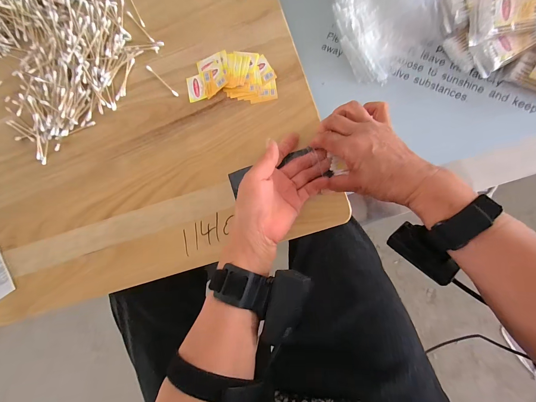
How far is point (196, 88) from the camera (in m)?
0.371
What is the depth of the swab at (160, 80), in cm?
38.1
